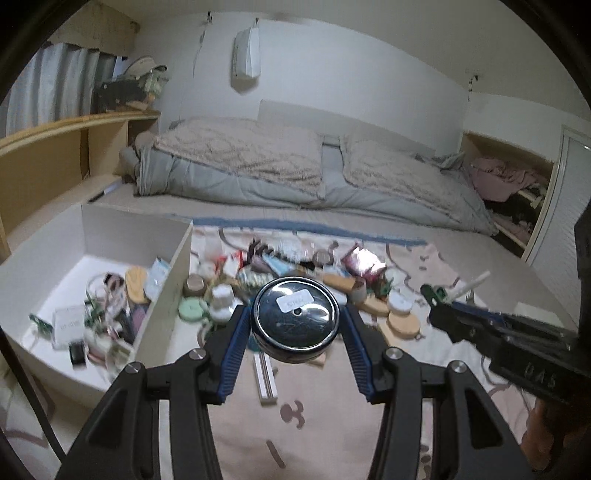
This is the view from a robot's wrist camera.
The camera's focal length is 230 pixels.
To centre the wooden disc in the photo, should the wooden disc be slid left or right, as seen from the camera?
right
Which way must the camera pan, right or left, for the wooden disc to leave the frame without ever passing the middle?
right
